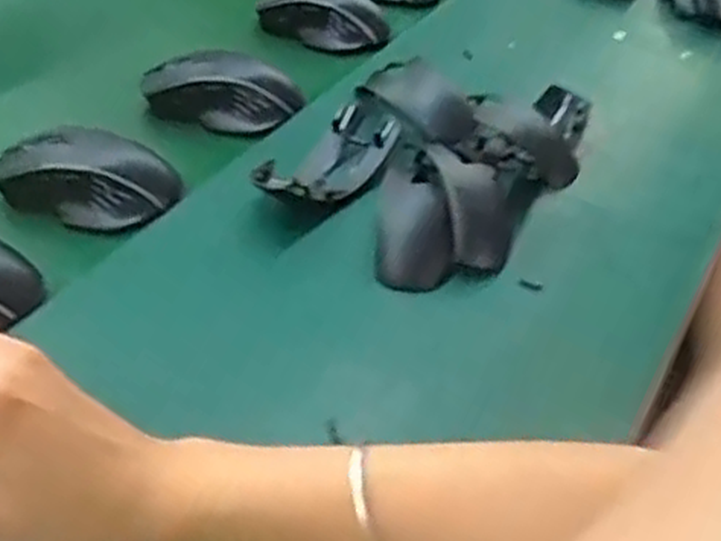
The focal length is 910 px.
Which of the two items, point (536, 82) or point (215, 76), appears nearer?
point (215, 76)

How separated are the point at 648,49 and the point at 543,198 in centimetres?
26.7

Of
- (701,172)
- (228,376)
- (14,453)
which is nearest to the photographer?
(14,453)

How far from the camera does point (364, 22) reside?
75.1 centimetres

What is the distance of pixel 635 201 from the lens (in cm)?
59.5

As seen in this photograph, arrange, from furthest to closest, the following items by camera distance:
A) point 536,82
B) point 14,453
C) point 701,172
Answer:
point 536,82, point 701,172, point 14,453

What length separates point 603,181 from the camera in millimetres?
605

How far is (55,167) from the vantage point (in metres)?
0.547

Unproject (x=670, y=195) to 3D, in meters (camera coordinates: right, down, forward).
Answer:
(0.207, -0.051, 0.606)

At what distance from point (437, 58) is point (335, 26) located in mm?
89

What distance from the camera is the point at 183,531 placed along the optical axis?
0.346 meters

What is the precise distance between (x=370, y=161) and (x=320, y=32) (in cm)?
20.3

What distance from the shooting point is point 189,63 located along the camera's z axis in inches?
26.08

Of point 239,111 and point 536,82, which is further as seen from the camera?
point 536,82

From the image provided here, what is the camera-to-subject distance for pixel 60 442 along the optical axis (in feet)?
1.084

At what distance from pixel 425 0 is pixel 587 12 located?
0.509 ft

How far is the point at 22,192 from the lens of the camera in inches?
22.02

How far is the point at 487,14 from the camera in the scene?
2.550 feet

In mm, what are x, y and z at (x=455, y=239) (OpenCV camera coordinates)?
(55, -19, 527)

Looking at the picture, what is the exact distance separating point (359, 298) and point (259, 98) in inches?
7.88

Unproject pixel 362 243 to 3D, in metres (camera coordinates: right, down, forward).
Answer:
(0.001, -0.016, 0.532)

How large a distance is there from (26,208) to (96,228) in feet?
0.161

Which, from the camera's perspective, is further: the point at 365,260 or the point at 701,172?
the point at 701,172
